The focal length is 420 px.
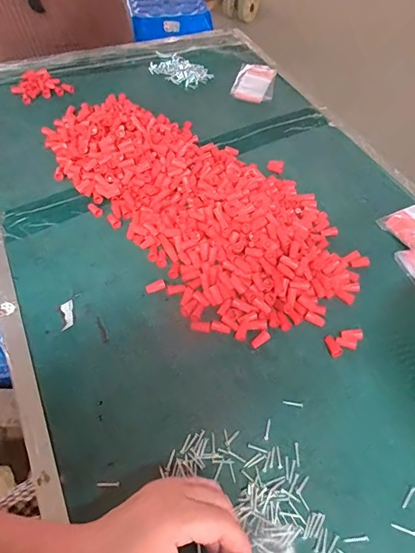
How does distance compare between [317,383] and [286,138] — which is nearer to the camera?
[317,383]

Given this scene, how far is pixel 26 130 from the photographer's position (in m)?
0.705

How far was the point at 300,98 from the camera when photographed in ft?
2.668

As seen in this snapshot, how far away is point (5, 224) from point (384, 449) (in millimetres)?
518

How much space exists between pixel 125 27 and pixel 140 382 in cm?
133.0

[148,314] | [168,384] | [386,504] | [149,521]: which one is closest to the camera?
[149,521]

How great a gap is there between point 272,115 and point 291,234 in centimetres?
34.3

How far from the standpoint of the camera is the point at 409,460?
0.391 m

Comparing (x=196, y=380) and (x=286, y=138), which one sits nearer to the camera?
(x=196, y=380)

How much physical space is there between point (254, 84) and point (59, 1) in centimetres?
52.1

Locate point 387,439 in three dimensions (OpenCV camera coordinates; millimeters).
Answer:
(171, 156, 403)

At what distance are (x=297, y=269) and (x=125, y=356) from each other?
0.718ft

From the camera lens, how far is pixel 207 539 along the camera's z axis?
270 mm

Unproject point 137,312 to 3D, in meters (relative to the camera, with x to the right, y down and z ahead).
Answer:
(-0.080, 0.041, 0.484)

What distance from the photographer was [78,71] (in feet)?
2.762

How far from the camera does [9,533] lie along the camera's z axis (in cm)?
29.0

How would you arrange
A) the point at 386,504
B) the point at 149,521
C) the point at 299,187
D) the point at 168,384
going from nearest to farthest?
the point at 149,521, the point at 386,504, the point at 168,384, the point at 299,187

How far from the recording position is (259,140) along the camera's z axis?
712mm

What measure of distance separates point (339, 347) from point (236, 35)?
805 mm

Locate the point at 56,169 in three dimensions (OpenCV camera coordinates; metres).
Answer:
(-0.225, -0.159, 0.628)

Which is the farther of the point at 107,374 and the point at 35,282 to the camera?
the point at 35,282

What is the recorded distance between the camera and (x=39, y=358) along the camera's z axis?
0.440 m

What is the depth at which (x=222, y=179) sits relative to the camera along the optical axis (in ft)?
1.947
